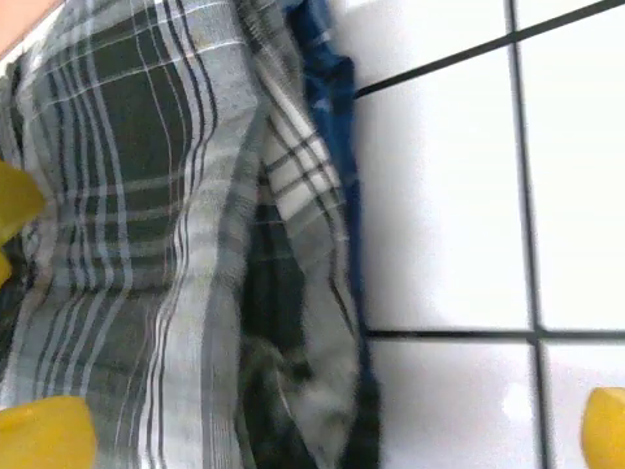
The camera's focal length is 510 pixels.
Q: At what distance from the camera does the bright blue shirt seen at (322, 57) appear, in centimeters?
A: Approximately 21.4 centimeters.
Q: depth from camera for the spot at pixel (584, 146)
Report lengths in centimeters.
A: 15.5 centimeters.
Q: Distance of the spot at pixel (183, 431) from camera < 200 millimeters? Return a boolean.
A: True
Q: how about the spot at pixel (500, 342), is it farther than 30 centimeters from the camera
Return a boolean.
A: False
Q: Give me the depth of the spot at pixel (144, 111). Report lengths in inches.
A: Looks like 6.9 inches.
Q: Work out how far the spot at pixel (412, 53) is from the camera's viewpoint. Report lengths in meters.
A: About 0.204 meters from the camera.
